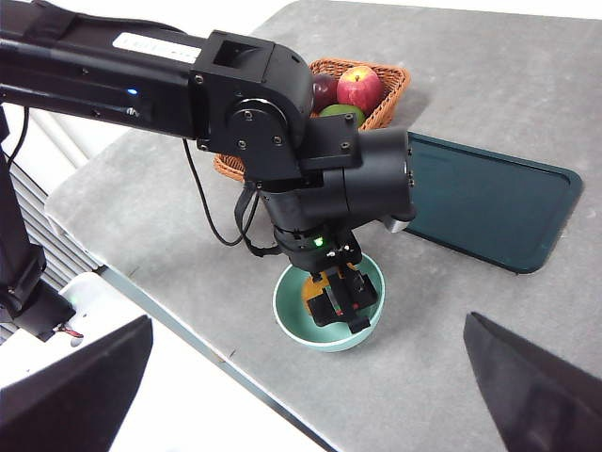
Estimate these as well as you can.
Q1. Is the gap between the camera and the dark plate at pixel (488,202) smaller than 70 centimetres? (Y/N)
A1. Y.

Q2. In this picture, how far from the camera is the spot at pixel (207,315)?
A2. Roughly 53.5 centimetres.

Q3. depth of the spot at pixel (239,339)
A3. The depth is 50.3 centimetres.

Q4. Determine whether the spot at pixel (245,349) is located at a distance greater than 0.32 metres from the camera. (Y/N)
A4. Y.

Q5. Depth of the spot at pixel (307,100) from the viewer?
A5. I'd say 27.6 centimetres.

